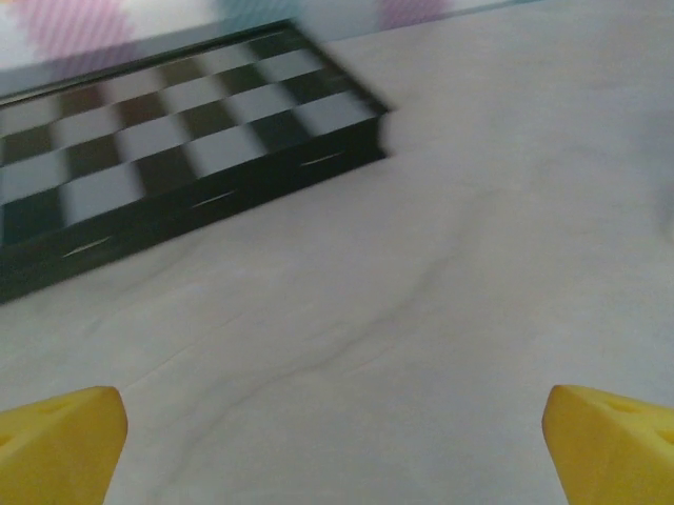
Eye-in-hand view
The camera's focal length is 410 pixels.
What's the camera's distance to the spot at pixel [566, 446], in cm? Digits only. 9
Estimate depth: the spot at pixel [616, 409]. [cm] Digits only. 8
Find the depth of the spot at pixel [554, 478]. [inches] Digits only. 7
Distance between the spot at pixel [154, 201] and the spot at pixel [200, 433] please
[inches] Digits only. 5
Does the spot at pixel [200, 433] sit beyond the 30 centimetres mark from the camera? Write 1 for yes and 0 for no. 0
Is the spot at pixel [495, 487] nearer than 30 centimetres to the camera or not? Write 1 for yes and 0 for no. 1
